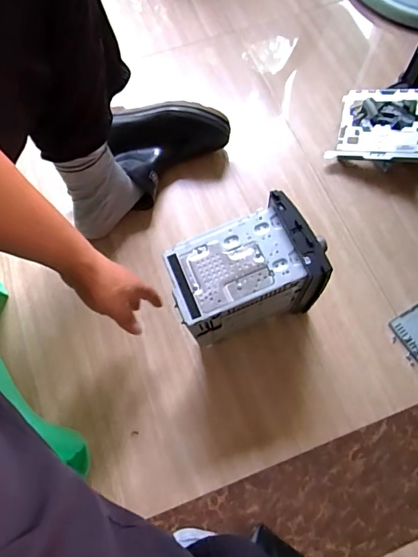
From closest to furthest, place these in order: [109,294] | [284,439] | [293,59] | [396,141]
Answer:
[109,294] → [284,439] → [396,141] → [293,59]

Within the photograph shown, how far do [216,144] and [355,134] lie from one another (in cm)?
25.9

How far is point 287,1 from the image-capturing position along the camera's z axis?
3.316 feet

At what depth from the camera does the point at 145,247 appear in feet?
2.477

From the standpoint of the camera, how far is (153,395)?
656 mm

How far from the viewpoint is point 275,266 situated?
0.528 meters

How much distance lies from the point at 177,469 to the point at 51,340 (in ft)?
0.901

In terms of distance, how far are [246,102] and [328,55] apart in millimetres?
213

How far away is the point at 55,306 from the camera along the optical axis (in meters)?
0.701

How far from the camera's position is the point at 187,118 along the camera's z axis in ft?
2.459

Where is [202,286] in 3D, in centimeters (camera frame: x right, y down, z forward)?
(-0.8, 1.0, 52.5)

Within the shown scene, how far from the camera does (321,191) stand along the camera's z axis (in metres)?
0.795

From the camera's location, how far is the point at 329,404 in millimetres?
653

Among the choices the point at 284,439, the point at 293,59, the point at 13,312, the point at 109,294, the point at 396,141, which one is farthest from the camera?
the point at 293,59

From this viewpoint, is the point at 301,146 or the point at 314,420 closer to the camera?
the point at 314,420

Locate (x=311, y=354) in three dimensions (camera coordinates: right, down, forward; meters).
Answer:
(0.159, 0.118, 0.682)

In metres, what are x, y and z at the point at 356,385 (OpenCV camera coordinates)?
(0.224, 0.164, 0.667)

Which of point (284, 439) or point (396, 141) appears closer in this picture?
point (284, 439)

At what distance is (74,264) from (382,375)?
1.606ft

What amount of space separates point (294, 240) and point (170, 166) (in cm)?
36.4

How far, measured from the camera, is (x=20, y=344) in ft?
2.253

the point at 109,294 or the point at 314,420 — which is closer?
the point at 109,294

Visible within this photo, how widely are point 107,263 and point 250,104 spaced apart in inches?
24.96
